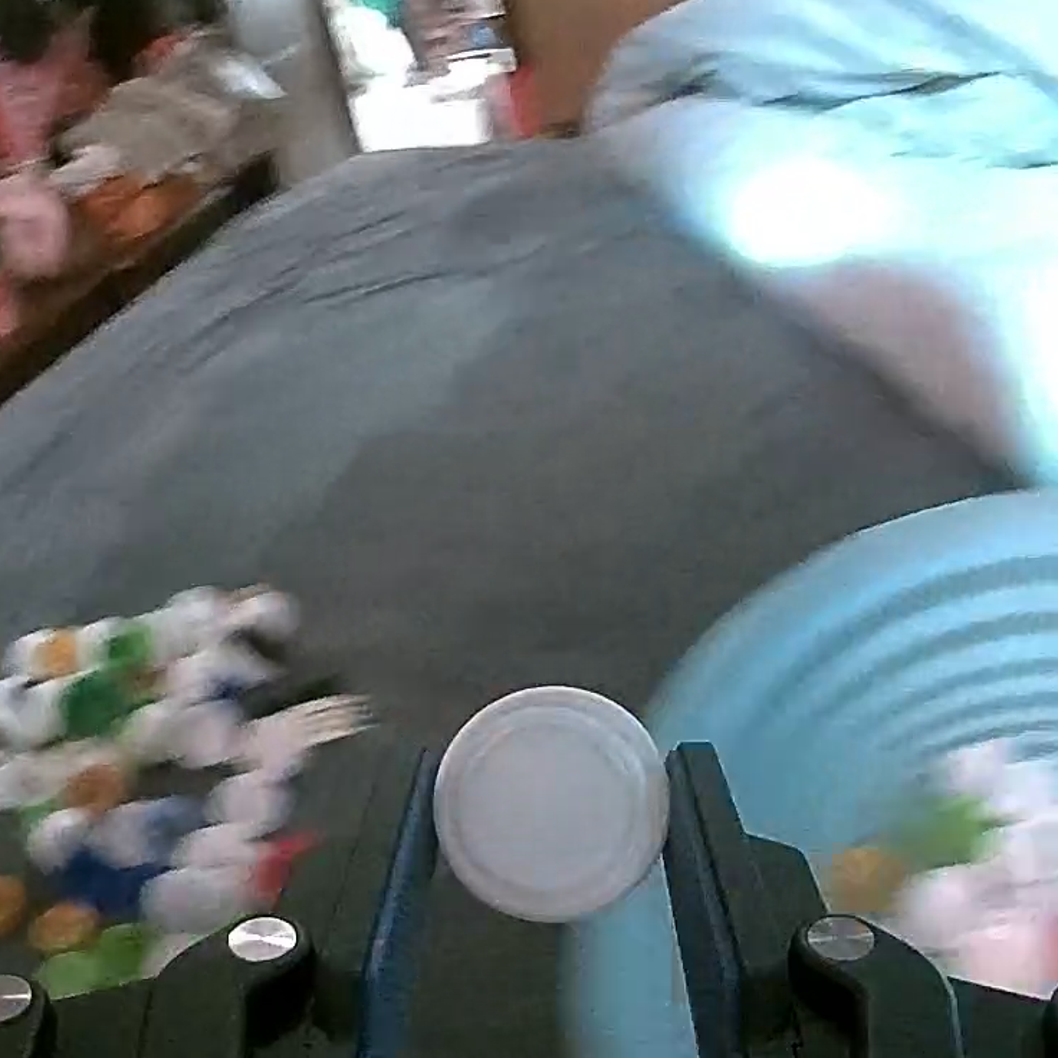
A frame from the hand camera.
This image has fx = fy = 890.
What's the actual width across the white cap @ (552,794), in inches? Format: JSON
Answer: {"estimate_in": 1.1}
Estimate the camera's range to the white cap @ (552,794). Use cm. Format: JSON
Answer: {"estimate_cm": 10.8}
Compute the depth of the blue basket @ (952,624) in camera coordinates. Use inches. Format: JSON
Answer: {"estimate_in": 12.3}
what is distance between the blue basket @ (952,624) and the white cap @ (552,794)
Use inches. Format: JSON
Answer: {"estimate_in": 10.2}
